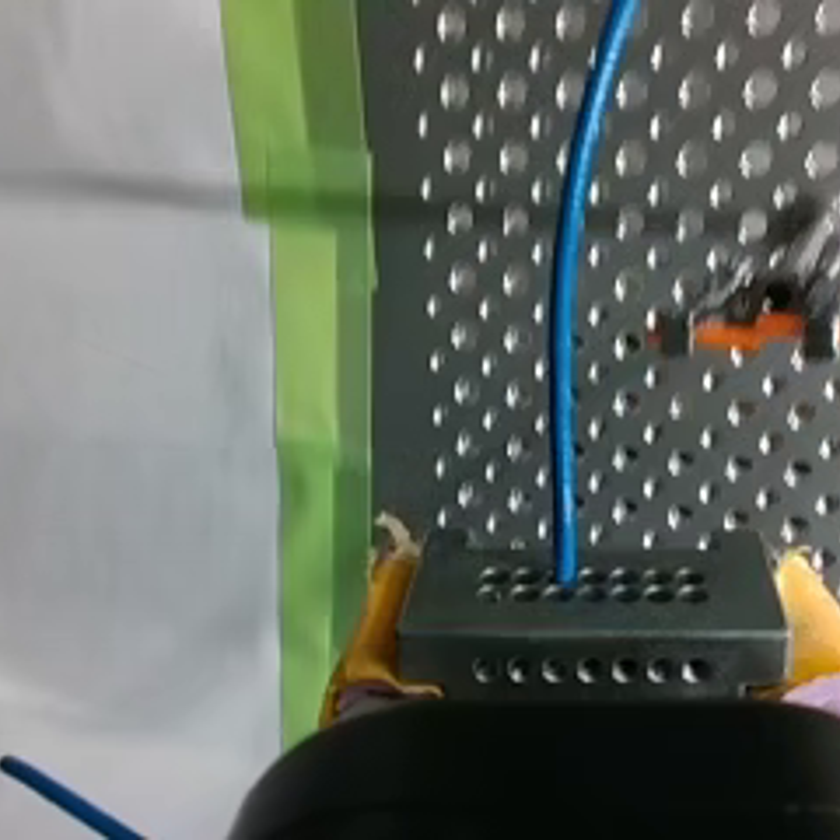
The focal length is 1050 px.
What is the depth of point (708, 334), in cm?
35.0
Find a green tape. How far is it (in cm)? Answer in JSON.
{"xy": [288, 36], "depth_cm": 35.9}
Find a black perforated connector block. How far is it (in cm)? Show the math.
Location: (666, 628)
Endpoints: (404, 616), (782, 616)
Size in pixels = 782 - 404 = 378 px
True size ~ 4.0 cm
Distance from the camera = focal length * true size / size in pixels = 1050 * 4.0 / 378 = 11.1 cm
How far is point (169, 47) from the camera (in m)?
0.373
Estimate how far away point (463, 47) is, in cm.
34.4
